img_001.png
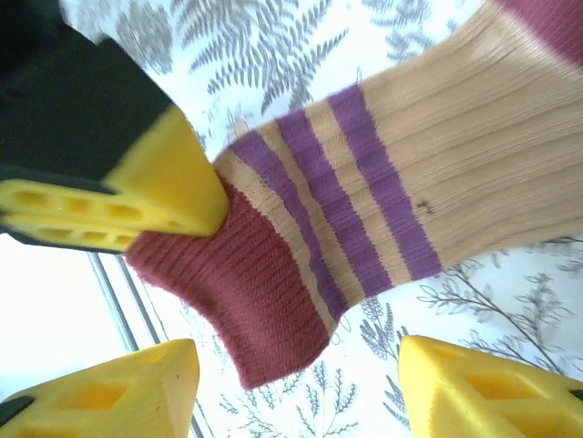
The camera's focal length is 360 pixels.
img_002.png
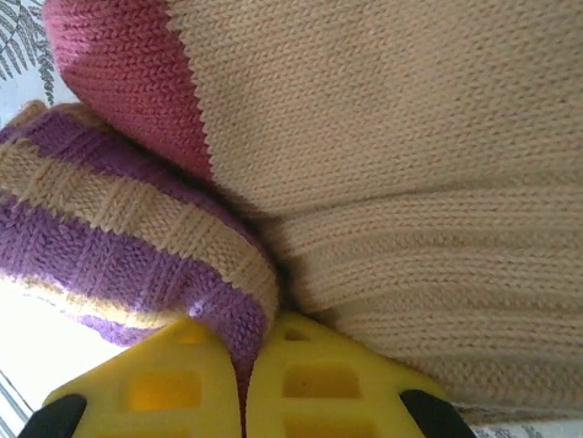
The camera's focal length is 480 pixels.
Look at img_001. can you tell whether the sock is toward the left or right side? Right.
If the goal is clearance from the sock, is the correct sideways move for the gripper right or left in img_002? Right.
